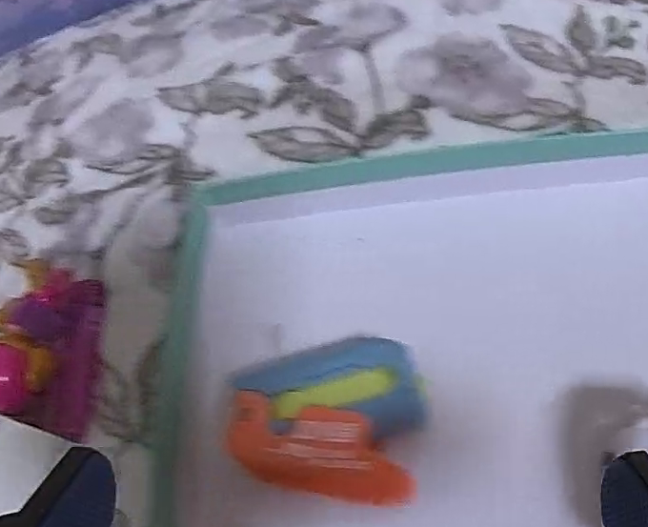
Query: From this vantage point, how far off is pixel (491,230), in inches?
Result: 9.5 inches, roughly.
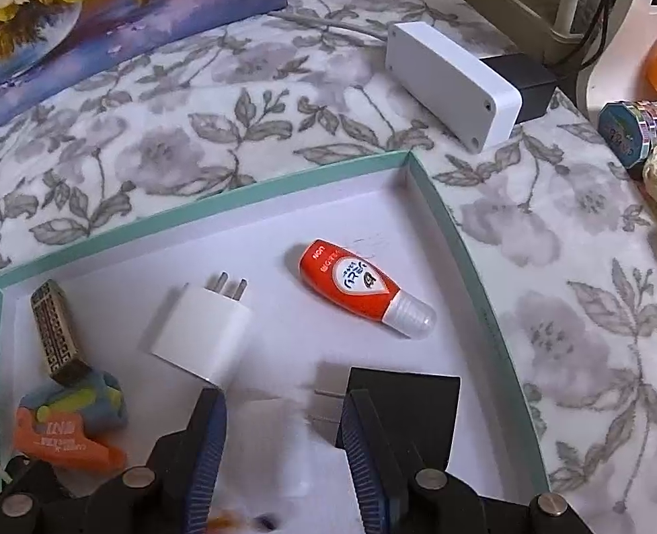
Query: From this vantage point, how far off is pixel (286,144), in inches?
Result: 10.9 inches, roughly.
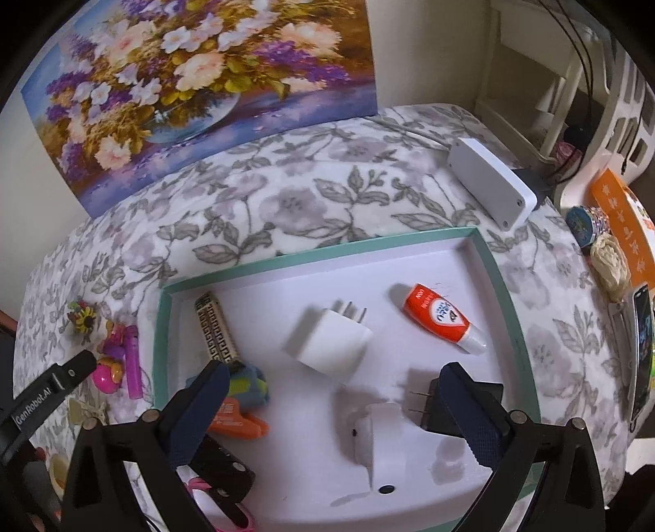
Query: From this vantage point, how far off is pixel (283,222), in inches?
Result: 9.6 inches, roughly.
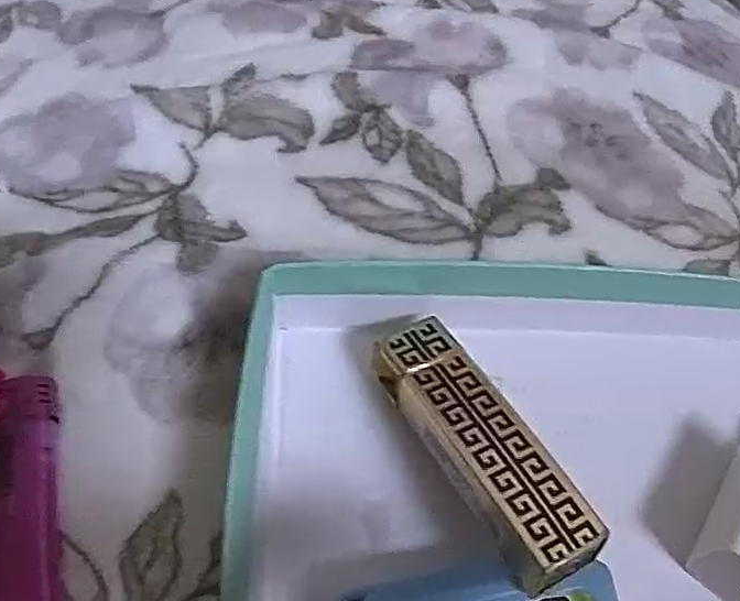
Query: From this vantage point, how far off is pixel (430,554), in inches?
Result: 6.6 inches, roughly.
